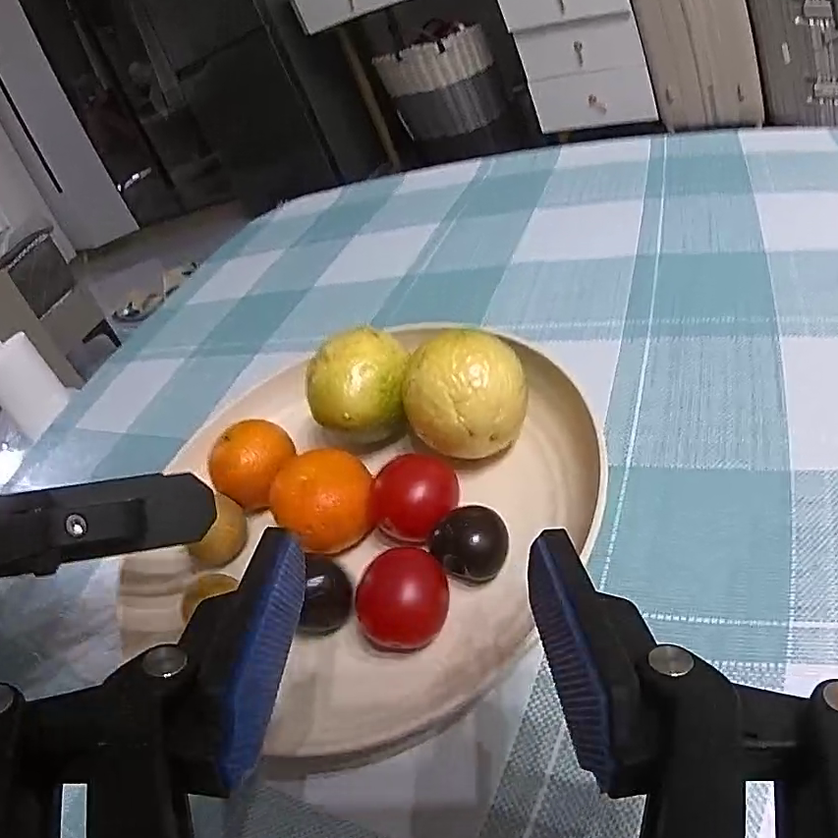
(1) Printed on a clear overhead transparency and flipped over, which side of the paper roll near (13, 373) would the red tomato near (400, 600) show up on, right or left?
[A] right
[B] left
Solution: B
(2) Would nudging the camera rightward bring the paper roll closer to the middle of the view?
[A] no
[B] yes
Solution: A
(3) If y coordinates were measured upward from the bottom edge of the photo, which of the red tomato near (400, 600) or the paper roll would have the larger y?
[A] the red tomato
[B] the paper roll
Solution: B
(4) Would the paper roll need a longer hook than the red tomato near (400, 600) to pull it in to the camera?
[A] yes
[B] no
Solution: A
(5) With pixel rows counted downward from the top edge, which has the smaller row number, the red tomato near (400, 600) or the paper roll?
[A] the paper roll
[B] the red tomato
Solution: A
